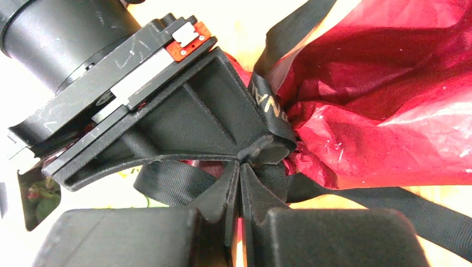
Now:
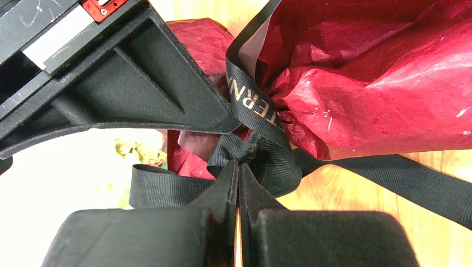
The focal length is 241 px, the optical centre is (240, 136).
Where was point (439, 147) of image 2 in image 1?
[444, 182]
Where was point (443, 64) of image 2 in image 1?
[447, 110]
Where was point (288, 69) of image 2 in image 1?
[299, 103]
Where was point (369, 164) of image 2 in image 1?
[371, 193]
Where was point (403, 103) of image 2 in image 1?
[411, 142]
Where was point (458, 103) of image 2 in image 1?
[461, 144]
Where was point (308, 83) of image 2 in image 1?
[321, 117]
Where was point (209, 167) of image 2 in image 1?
hidden
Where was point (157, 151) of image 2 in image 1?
hidden
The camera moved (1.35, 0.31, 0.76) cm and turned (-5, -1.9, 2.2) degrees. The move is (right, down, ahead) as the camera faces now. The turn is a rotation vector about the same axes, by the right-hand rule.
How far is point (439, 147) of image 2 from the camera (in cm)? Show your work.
Same point in image 1: (444, 182)
Lens distortion: small
Corrected for the turn = (444, 182) rotated by (5, 1.9, -2.2) degrees = (457, 153)
Disparity in x = 457 - 439 = 18 px
Pixels from centre = 457 - 240 = 217 px
Depth = (focal length * move right - pixels from centre * move ahead) / disparity = (241 * 1.35 - 217 * 0.76) / 18 = (325.35 - 164.92) / 18 = 160.43 / 18 = 8.9 cm
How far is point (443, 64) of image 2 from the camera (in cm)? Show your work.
Same point in image 1: (447, 110)
Lens distortion: small
Corrected for the turn = (447, 110) rotated by (5, 1.9, -2.2) degrees = (463, 79)
Disparity in x = 463 - 443 = 20 px
Pixels from centre = 463 - 240 = 223 px
Depth = (focal length * move right - pixels from centre * move ahead) / disparity = (241 * 1.35 - 223 * 0.76) / 20 = (325.35 - 169.48) / 20 = 155.87 / 20 = 7.8 cm
